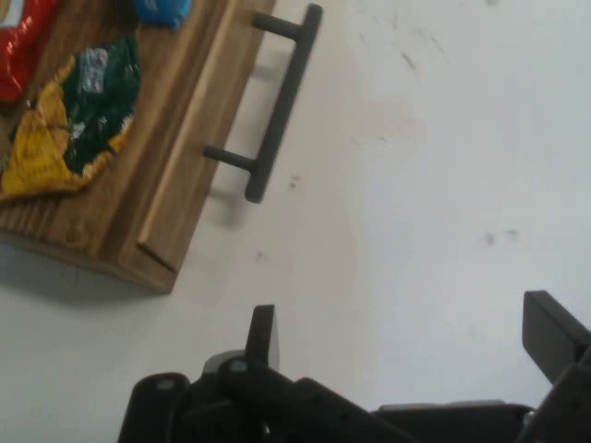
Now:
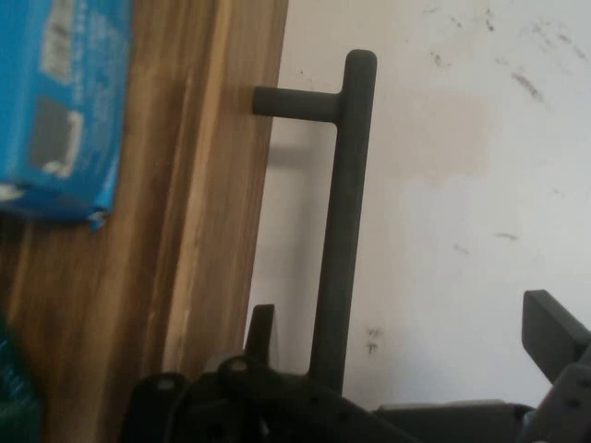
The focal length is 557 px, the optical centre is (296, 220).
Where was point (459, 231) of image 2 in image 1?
[353, 130]
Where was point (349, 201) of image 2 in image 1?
[293, 77]
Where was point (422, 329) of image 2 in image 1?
[321, 178]
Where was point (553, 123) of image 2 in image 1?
[418, 83]
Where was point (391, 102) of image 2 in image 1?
[330, 54]
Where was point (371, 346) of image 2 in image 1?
[290, 182]
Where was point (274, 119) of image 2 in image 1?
[259, 49]
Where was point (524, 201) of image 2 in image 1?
[393, 121]
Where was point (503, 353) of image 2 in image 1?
[363, 197]
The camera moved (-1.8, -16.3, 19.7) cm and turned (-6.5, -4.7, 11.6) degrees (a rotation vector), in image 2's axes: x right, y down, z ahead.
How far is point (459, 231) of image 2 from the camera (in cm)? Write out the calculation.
Match in image 1: (353, 130)
Lens distortion: small
Without the rotation = (353, 130) rotated by (6.5, 4.7, -11.6) degrees = (375, 48)
Disparity in y = 48 - 231 = -183 px
Pixels from centre = 48 - 220 = -172 px
Depth = (focal length * move down - pixels from centre * move ahead) / disparity = (557 * (-16.3) - (-172) * 19.7) / (-183) = (-9079.1 - (-3388.4)) / (-183) = -5690.7 / (-183) = 31.1 cm
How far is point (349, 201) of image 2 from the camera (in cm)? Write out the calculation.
Match in image 1: (293, 77)
Lens distortion: small
Without the rotation = (293, 77) rotated by (6.5, 4.7, -11.6) degrees = (303, 7)
Disparity in y = 7 - 201 = -194 px
Pixels from centre = 7 - 220 = -213 px
Depth = (focal length * move down - pixels from centre * move ahead) / disparity = (557 * (-16.3) - (-213) * 19.7) / (-194) = (-9079.1 - (-4196.1)) / (-194) = -4883 / (-194) = 25.2 cm
